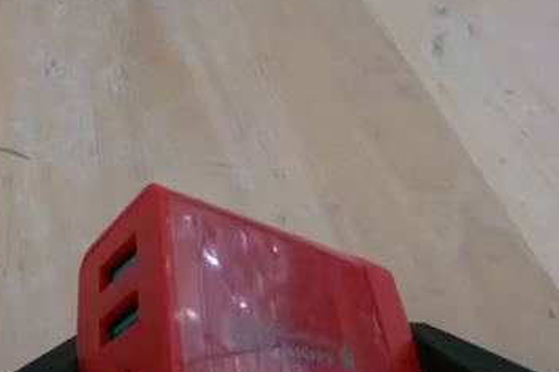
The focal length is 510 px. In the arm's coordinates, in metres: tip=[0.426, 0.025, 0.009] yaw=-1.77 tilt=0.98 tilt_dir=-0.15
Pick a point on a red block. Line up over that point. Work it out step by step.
Red block: pixel (252, 361)
Spot straight below the gripper: (255, 339)
Error right in the picture ≈ -0.003 m
Error up in the picture ≈ -0.018 m
Picture right, in the arm's axes = (cos(yaw), sin(yaw)) = (cos(-1.77), sin(-1.77)) = (-0.198, -0.980)
Picture up, in the arm's axes = (-sin(yaw), cos(yaw)) = (0.980, -0.198)
Move = error right · picture right + error up · picture up = -0.003 · (-0.198, -0.980) + (-0.018) · (0.980, -0.198) = (-0.017, 0.007) m
Target = tip + move = (0.426, 0.025) + (-0.017, 0.007) = (0.409, 0.032) m
Distance to move = √((-0.017)² + 0.007²) = 0.018 m
Already lined up (within 0.02 m)? 0.018 < 0.02, so yes
